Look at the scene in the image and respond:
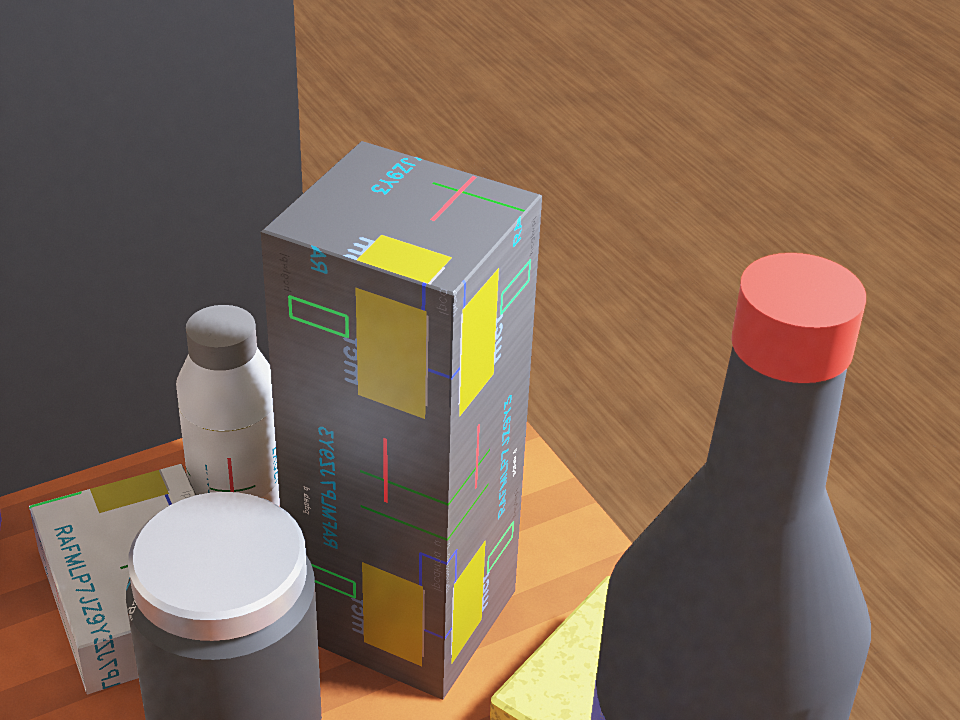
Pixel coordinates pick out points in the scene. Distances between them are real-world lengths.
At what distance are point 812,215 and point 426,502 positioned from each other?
1.907 m

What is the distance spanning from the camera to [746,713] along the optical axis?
416 mm

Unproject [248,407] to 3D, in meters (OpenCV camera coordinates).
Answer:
(-0.102, 0.021, 0.680)

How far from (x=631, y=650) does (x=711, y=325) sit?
176.4cm

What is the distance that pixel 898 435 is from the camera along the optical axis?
1998 millimetres

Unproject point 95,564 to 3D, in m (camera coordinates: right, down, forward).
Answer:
(-0.164, 0.087, 0.660)

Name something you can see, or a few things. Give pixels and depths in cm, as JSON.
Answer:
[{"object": "box", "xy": [403, 402], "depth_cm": 55.4}]

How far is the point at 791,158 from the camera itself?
251.8 cm

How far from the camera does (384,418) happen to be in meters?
0.564

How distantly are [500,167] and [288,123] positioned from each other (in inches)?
58.96

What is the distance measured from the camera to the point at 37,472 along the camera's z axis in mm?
1049

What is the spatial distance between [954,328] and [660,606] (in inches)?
73.50

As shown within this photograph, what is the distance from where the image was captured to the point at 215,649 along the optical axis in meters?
0.552

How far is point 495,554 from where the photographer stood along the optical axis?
0.650 metres

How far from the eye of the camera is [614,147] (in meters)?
2.526

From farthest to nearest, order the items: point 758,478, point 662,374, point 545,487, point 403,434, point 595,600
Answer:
point 662,374 > point 545,487 > point 595,600 > point 403,434 > point 758,478

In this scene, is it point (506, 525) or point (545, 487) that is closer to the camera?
point (506, 525)

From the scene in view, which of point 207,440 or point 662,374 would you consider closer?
point 207,440
